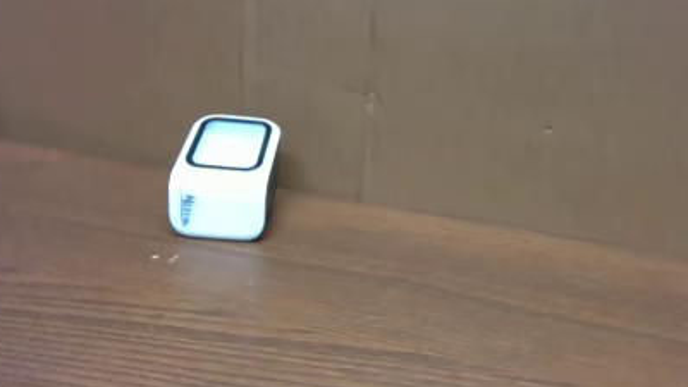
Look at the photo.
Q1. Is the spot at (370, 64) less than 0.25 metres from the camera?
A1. No

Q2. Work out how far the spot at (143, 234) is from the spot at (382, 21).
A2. It comes to 0.318 metres.

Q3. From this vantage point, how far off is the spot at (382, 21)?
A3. The depth is 0.588 metres.

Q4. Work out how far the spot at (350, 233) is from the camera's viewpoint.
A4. Around 0.583 metres.

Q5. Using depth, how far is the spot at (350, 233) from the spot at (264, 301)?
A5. Looks like 0.154 metres.

